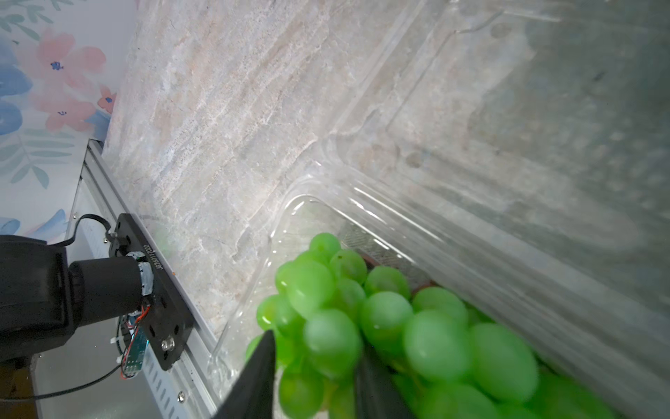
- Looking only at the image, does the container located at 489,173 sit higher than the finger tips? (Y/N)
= Y.
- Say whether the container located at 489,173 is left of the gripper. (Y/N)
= N.
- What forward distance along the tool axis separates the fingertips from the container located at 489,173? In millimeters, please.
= 51
